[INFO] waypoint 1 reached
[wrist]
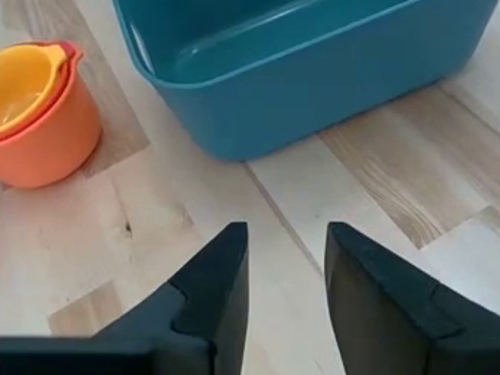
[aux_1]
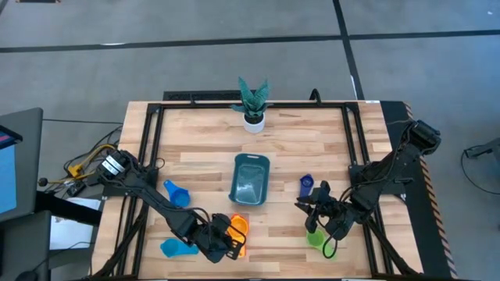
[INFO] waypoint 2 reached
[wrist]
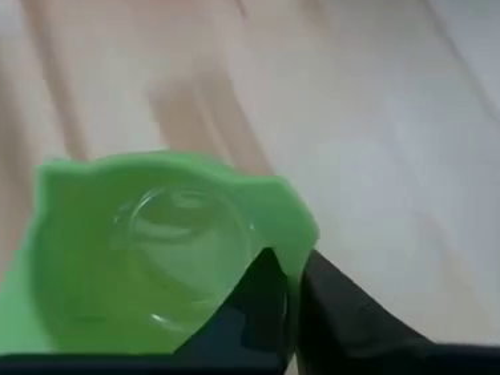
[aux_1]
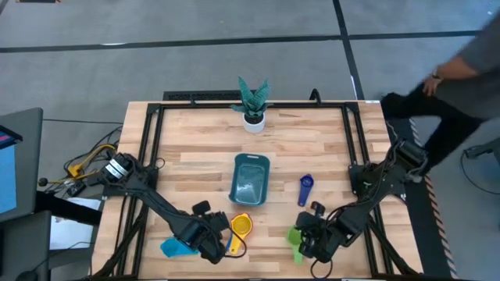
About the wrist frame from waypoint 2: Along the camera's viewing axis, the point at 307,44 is 18.4 cm out.
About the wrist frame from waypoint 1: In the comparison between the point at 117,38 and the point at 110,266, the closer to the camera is the point at 110,266.
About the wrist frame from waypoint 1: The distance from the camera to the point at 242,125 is 23.8 cm.
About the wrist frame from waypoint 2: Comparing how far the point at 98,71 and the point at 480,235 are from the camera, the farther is the point at 98,71.
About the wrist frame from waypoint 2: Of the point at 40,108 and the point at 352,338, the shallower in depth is the point at 352,338.
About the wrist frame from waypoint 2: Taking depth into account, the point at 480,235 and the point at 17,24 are 22.0 cm apart.
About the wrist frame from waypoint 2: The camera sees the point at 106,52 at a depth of 19.2 cm.
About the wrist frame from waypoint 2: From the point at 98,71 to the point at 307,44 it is 9.2 cm.
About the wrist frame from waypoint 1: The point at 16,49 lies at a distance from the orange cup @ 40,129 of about 6.4 cm.
